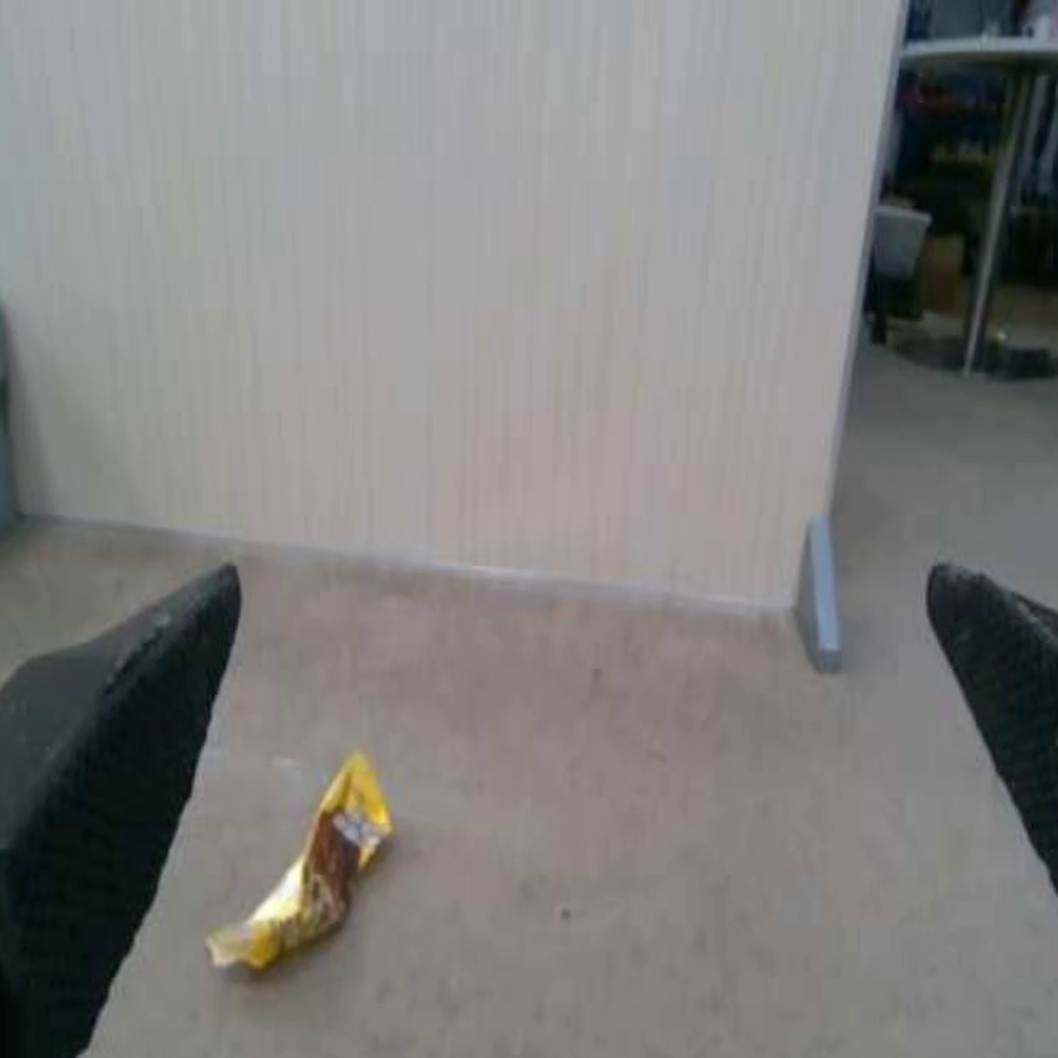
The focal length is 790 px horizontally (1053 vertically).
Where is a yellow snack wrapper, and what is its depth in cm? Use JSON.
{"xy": [309, 888], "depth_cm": 63.9}
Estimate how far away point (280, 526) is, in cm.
121.7
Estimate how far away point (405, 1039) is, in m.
0.57
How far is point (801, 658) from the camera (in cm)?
102.9
